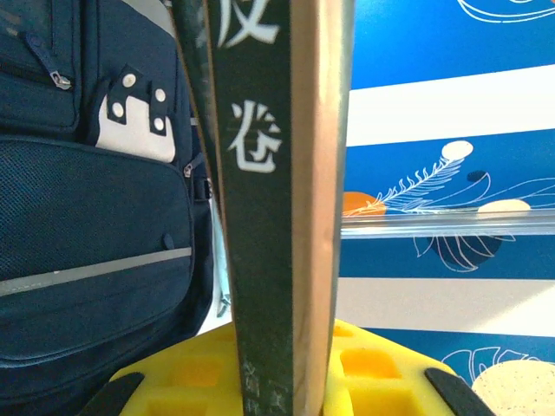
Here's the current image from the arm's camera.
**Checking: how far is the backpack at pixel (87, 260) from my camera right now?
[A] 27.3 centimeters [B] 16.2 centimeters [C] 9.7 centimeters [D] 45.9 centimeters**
[A]

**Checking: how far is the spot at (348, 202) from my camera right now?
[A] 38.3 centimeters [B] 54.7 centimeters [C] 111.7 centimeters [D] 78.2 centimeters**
[D]

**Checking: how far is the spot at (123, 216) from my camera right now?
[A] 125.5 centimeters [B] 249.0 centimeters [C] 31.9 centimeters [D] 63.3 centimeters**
[C]

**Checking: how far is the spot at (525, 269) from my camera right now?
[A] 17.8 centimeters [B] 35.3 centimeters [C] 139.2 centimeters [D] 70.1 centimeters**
[D]

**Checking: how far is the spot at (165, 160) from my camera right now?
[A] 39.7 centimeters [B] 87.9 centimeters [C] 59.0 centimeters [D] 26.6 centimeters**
[A]

